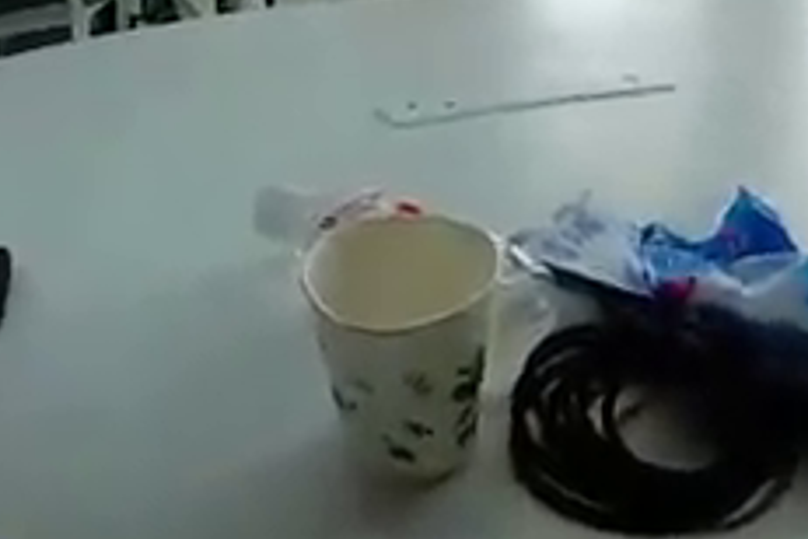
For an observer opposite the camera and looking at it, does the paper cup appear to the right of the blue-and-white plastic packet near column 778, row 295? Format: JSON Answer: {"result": "yes"}
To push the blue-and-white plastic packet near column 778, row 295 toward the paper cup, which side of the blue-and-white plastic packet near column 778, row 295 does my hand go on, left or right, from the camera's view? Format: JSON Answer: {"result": "right"}
